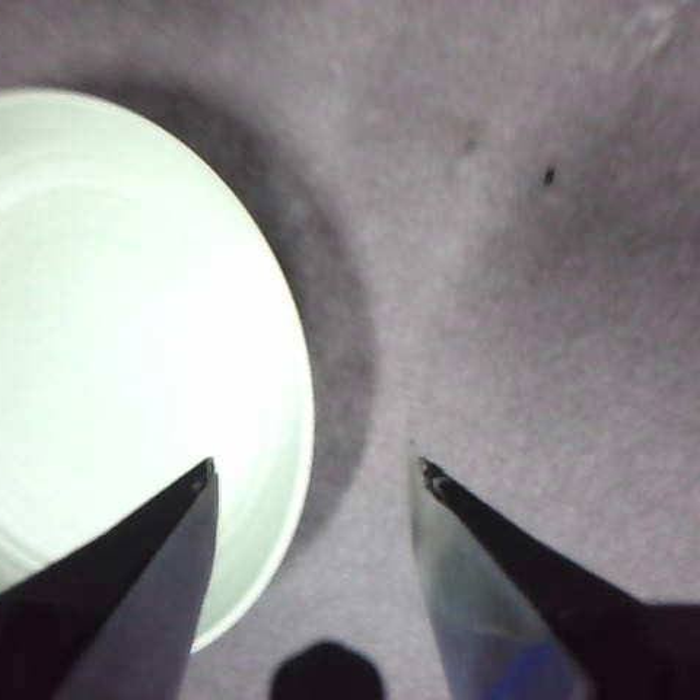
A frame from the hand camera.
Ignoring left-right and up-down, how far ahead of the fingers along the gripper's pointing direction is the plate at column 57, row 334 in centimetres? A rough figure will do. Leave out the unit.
12
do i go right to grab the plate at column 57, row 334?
no
